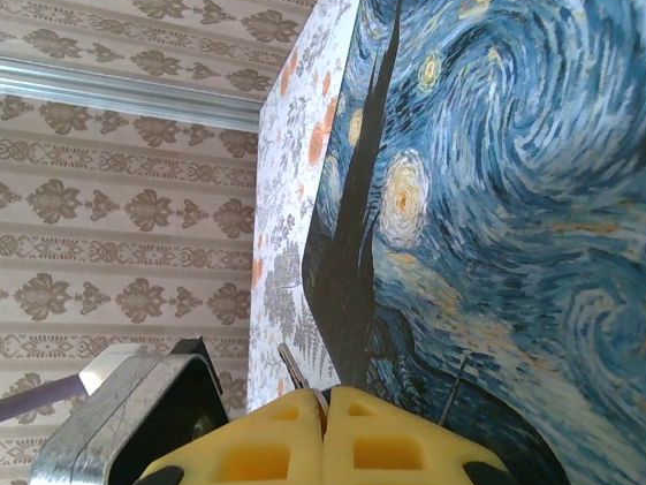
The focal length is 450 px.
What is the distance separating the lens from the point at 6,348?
617 millimetres

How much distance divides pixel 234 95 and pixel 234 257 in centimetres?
27.0

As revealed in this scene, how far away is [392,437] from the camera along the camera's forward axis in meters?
0.073

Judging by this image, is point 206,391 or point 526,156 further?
point 206,391

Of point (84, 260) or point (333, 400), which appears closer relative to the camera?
point (333, 400)

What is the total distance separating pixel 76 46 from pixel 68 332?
405 millimetres

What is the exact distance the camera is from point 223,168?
759 mm

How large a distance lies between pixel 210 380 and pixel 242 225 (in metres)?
0.635

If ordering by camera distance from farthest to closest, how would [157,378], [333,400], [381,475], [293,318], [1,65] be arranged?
1. [1,65]
2. [293,318]
3. [157,378]
4. [333,400]
5. [381,475]

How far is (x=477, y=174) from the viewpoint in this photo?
3.16 inches

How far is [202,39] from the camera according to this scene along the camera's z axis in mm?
592

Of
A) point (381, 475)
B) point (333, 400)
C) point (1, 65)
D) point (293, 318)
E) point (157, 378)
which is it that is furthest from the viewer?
point (1, 65)

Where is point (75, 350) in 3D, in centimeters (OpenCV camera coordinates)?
(-36.1, 15.8, 64.6)

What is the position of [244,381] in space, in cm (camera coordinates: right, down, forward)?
(-12.6, 22.3, 71.8)

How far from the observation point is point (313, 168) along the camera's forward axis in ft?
1.384

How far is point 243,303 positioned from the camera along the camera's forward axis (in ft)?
2.419

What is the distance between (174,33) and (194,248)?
31.7 centimetres

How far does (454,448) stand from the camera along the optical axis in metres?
0.067

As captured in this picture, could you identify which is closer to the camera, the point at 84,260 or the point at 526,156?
the point at 526,156

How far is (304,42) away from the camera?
0.482 m

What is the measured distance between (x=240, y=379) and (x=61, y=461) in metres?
0.649

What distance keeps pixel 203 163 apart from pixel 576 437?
0.743 m

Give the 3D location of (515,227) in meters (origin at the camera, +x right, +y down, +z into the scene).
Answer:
(0.030, -0.002, 0.071)
